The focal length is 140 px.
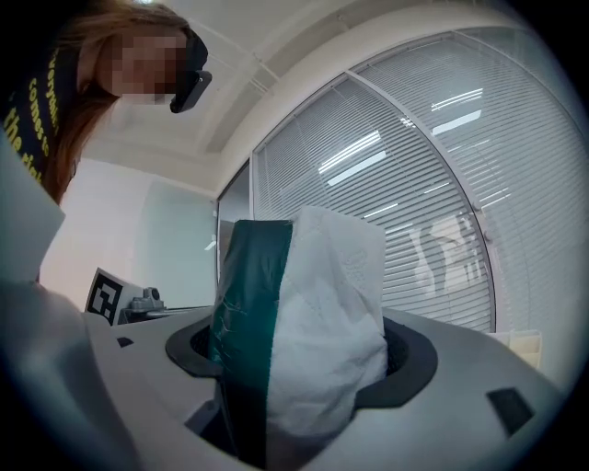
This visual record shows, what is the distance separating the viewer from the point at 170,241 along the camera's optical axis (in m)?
1.164

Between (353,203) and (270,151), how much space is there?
0.898m

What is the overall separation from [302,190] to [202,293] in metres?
1.466

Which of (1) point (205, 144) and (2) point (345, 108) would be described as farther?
(1) point (205, 144)

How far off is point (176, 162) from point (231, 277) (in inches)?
95.29

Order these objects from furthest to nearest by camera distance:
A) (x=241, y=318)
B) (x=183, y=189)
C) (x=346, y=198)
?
(x=183, y=189)
(x=346, y=198)
(x=241, y=318)

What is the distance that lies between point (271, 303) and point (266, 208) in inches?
36.67

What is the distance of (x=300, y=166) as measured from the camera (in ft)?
2.625

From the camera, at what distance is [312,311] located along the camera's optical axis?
63 millimetres

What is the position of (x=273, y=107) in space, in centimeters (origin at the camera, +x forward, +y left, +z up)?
(115.2, 23.0, 133.4)

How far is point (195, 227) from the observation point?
1.417 m

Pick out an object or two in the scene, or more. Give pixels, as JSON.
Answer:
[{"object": "packet", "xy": [294, 322]}]

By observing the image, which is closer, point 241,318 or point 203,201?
point 241,318

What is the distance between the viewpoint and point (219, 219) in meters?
1.660

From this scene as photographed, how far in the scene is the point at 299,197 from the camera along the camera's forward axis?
76.7 cm

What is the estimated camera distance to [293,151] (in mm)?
871

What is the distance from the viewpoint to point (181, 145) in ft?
5.139

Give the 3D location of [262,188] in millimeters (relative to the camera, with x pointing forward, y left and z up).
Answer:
(1024, 253, 353)
